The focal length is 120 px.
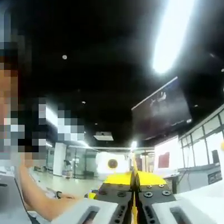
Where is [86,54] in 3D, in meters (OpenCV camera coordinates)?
(-0.529, -1.096, 2.044)

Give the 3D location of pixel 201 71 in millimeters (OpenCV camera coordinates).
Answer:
(1920, -948, 1958)

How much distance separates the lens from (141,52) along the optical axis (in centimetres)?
192.5

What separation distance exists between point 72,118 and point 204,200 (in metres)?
4.192

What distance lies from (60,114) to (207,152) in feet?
18.337

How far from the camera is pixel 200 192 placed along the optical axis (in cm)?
37.5

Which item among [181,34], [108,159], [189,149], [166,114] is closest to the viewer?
[108,159]

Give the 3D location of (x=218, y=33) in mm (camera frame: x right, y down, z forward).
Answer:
(1787, -1493, 1107)

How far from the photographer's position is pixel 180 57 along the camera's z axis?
1.834 meters

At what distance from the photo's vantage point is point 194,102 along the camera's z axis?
282.5 cm

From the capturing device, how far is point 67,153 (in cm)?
525.4

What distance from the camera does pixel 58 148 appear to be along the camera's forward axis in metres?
5.309

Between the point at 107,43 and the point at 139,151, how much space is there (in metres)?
4.691

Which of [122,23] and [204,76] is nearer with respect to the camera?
[122,23]

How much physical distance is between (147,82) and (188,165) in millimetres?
4204

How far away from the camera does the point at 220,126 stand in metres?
2.633

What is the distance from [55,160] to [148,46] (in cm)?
579.2

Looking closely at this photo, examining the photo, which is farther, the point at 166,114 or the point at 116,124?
the point at 116,124

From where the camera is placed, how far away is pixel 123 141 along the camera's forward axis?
539.4cm

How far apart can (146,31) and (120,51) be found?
1.948 feet

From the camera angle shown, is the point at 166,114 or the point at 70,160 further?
the point at 70,160

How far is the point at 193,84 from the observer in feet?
7.567

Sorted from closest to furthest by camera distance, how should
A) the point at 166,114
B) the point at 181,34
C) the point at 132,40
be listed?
1. the point at 166,114
2. the point at 181,34
3. the point at 132,40
